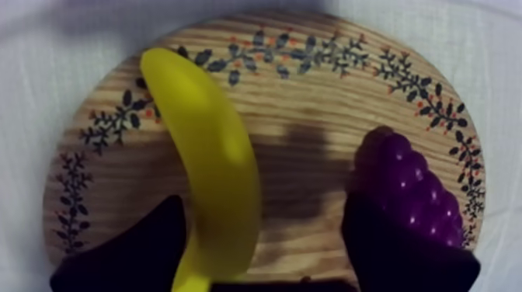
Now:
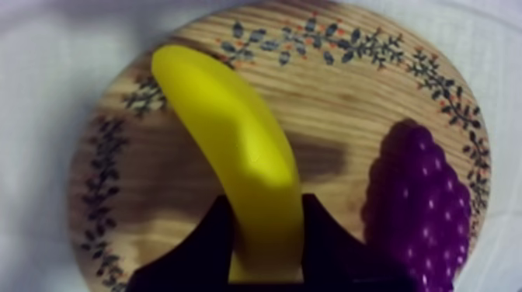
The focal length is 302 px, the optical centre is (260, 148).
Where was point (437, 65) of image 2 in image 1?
[409, 64]
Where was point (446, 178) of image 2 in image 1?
[429, 187]
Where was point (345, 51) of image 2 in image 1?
[301, 62]
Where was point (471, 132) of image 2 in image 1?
[457, 132]
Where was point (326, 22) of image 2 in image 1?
[276, 33]
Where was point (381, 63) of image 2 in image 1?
[344, 69]
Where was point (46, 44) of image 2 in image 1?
[10, 86]
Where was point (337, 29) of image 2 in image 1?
[289, 38]
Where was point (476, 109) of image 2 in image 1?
[460, 105]
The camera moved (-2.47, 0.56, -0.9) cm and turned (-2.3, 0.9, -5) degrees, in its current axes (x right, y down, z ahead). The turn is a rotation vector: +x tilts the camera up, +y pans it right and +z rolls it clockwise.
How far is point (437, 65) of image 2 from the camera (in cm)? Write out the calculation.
In image 1: (409, 64)
Lens distortion: too large to triangulate
Depth ~ 16.3 cm
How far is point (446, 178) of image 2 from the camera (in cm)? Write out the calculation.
In image 1: (429, 187)
Lens distortion: too large to triangulate
Depth ~ 15.5 cm
